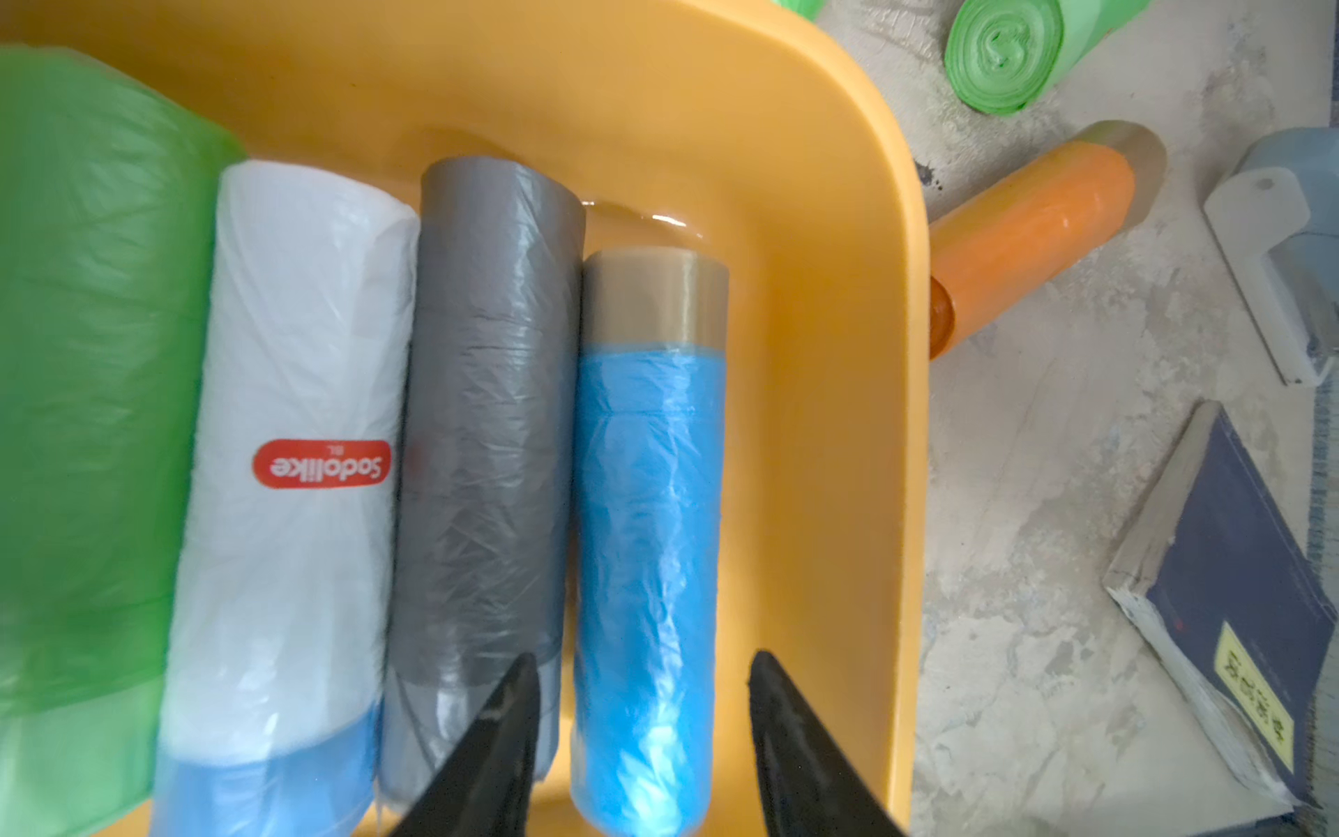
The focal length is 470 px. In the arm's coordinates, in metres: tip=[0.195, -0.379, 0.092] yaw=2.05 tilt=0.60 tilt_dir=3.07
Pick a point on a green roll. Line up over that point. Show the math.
Green roll: pixel (114, 164)
Spot straight below the gripper: (606, 609)
Error right in the picture ≈ -0.106 m
Error up in the picture ≈ 0.098 m
Picture right, in the arm's axes = (cos(yaw), sin(yaw)) = (cos(2.05), sin(2.05)) = (-0.461, 0.887)
Picture up, in the arm's axes = (-sin(yaw), cos(yaw)) = (-0.887, -0.461)
Move = error right × picture right + error up × picture up = -0.106 × (-0.461, 0.887) + 0.098 × (-0.887, -0.461) = (-0.038, -0.139) m
New position = tip + move = (0.195, -0.379) + (-0.038, -0.139) = (0.157, -0.518) m
Length of the move = √((-0.038)² + (-0.139)²) = 0.144 m
Lined up before moving (within 0.02 m)? 0.144 ≥ 0.02, so no
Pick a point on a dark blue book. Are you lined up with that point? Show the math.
Dark blue book: pixel (1201, 597)
Spot straight below the gripper: (606, 609)
Error right in the picture ≈ 0.337 m
Error up in the picture ≈ -0.042 m, ignoring height (the point only appears above the landing spot because of the viewpoint)
Picture right, in the arm's axes = (cos(yaw), sin(yaw)) = (cos(2.05), sin(2.05)) = (-0.461, 0.887)
Picture up, in the arm's axes = (-sin(yaw), cos(yaw)) = (-0.887, -0.461)
Move = error right × picture right + error up × picture up = 0.337 × (-0.461, 0.887) + (-0.042) × (-0.887, -0.461) = (-0.118, 0.318) m
New position = tip + move = (0.195, -0.379) + (-0.118, 0.318) = (0.077, -0.061) m
Length of the move = √((-0.118)² + 0.318²) = 0.339 m
Lined up (within 0.02 m)? 0.339 ≥ 0.02, so no
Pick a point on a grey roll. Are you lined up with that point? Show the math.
Grey roll: pixel (485, 483)
Spot straight below the gripper: (606, 609)
Error right in the picture ≈ -0.031 m
Error up in the picture ≈ 0.033 m
Picture right, in the arm's axes = (cos(yaw), sin(yaw)) = (cos(2.05), sin(2.05)) = (-0.461, 0.887)
Picture up, in the arm's axes = (-sin(yaw), cos(yaw)) = (-0.887, -0.461)
Move = error right × picture right + error up × picture up = -0.031 × (-0.461, 0.887) + 0.033 × (-0.887, -0.461) = (-0.015, -0.043) m
New position = tip + move = (0.195, -0.379) + (-0.015, -0.043) = (0.180, -0.422) m
Length of the move = √((-0.015)² + (-0.043)²) = 0.046 m
Lined up (within 0.02 m)? 0.046 ≥ 0.02, so no
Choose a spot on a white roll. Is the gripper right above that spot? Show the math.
White roll: pixel (272, 702)
Spot straight below the gripper: (606, 609)
Error right in the picture ≈ -0.075 m
Error up in the picture ≈ -0.010 m
Picture right, in the arm's axes = (cos(yaw), sin(yaw)) = (cos(2.05), sin(2.05)) = (-0.461, 0.887)
Picture up, in the arm's axes = (-sin(yaw), cos(yaw)) = (-0.887, -0.461)
Move = error right × picture right + error up × picture up = -0.075 × (-0.461, 0.887) + (-0.010) × (-0.887, -0.461) = (0.043, -0.062) m
New position = tip + move = (0.195, -0.379) + (0.043, -0.062) = (0.238, -0.441) m
Length of the move = √(0.043² + (-0.062)²) = 0.075 m
Lined up (within 0.02 m)? 0.075 ≥ 0.02, so no
